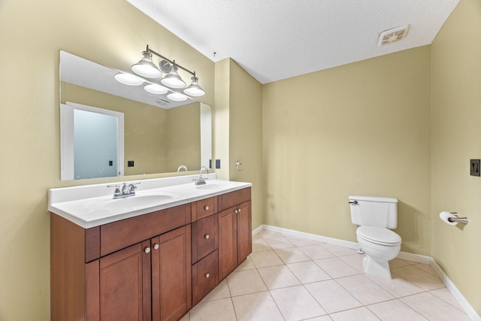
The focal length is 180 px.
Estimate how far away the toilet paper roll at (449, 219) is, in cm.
140.2
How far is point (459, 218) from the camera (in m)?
1.371
